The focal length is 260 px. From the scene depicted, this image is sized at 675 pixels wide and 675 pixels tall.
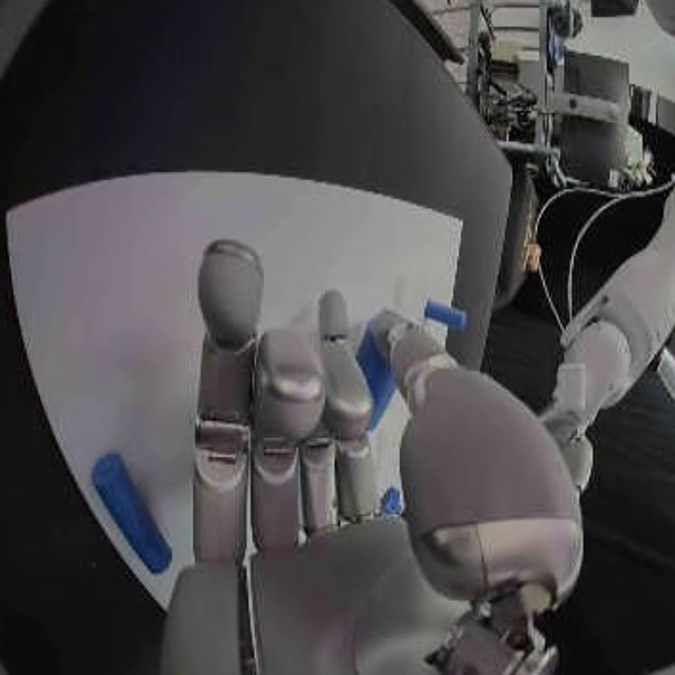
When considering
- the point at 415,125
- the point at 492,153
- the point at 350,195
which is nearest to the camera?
the point at 350,195

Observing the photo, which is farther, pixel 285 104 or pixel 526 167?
pixel 526 167

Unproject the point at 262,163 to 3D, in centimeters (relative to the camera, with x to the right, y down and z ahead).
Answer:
(-3.7, -6.7, 11.3)

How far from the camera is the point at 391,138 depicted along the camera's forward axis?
0.174 m

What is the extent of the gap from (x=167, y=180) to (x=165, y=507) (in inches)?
4.72

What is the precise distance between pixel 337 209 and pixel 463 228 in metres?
0.251

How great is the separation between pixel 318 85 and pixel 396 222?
0.344ft

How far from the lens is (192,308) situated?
10.5 centimetres

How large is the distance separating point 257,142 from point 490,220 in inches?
18.33

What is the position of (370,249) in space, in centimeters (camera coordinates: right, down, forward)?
(2.3, -5.1, 18.2)

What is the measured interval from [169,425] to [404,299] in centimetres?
19.9

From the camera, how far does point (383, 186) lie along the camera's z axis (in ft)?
0.597

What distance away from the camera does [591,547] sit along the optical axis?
1.735 ft

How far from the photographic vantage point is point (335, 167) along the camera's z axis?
5.74 inches

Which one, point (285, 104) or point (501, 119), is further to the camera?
point (501, 119)

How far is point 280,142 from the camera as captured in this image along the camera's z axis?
0.382ft

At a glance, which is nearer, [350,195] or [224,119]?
[224,119]

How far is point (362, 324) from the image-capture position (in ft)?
0.637

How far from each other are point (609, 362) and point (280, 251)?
36.8 centimetres

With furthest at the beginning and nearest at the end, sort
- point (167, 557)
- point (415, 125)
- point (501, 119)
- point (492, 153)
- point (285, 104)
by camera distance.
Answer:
point (501, 119) > point (492, 153) > point (415, 125) > point (285, 104) > point (167, 557)

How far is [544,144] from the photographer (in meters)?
0.769

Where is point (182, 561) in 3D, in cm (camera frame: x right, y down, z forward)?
(-9.6, 10.0, 11.5)

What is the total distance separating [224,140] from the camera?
0.097 m
